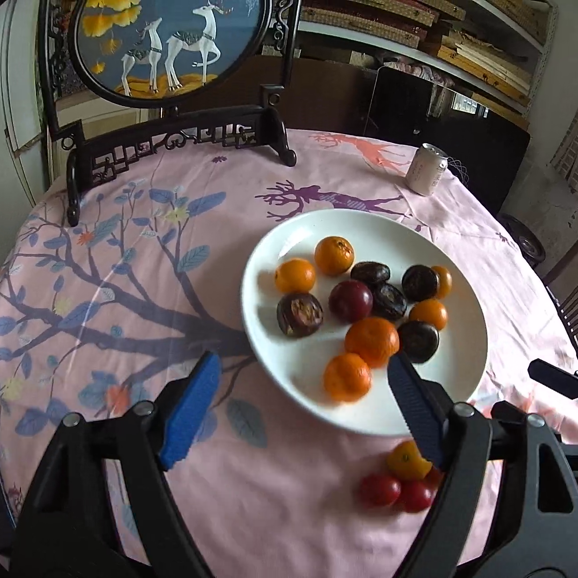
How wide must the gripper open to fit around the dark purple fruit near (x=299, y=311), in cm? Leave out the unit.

3.9

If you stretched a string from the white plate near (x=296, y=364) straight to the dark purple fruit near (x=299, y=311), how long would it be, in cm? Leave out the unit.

4.4

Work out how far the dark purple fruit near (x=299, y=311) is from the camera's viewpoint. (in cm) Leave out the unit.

22.6

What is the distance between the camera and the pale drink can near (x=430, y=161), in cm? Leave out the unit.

41.5

